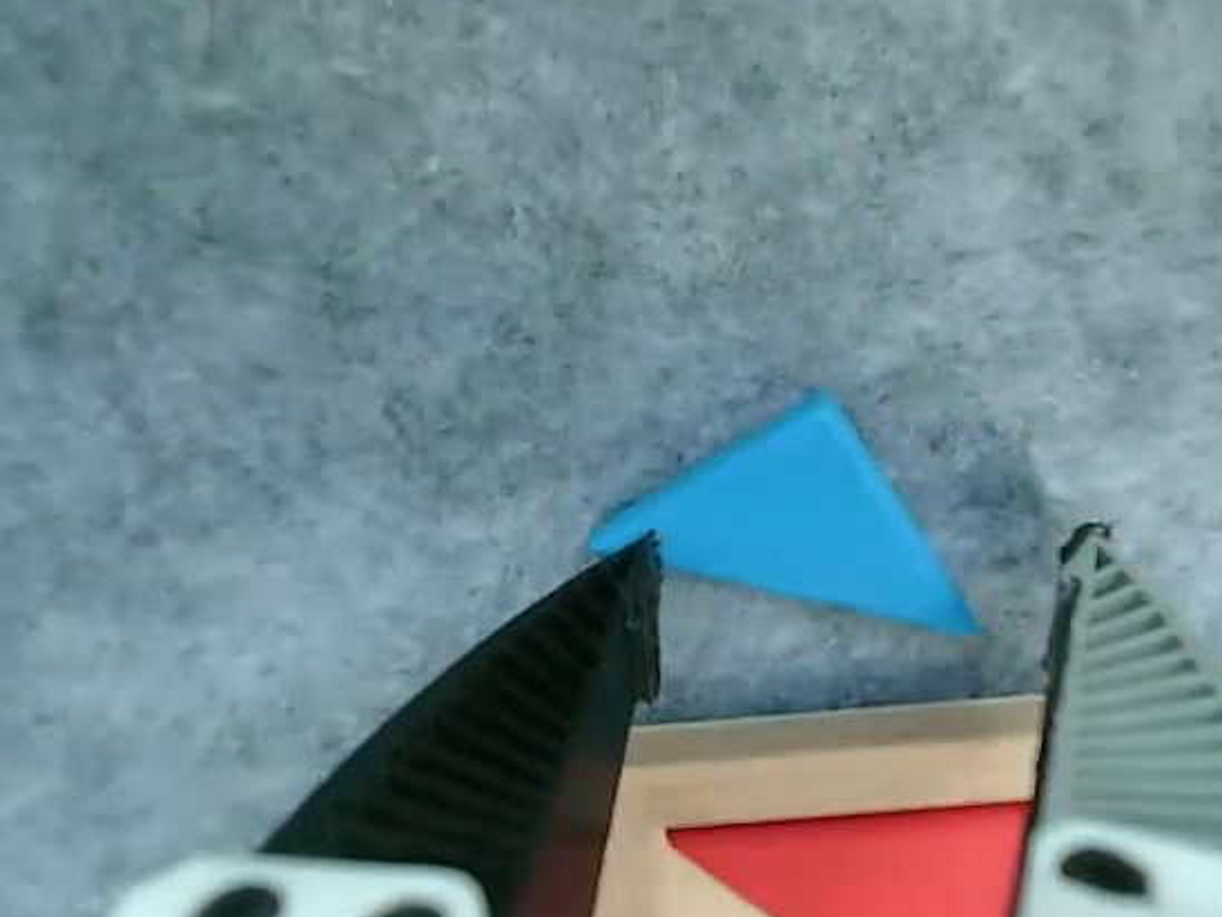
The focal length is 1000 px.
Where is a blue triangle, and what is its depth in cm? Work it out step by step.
Position in the image: (770, 518)
Edges: (782, 593), (825, 397)
Size in the image = sqrt((825 - 782)^2 + (593 - 397)^2) = 201 px
Actual size ≈ 2.4 cm
Depth = focal length * actual size / size in the image = 1000 * 2.4 / 201 = 11.9 cm
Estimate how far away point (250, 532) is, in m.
0.126
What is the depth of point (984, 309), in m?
0.119
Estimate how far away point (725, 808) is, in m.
0.126
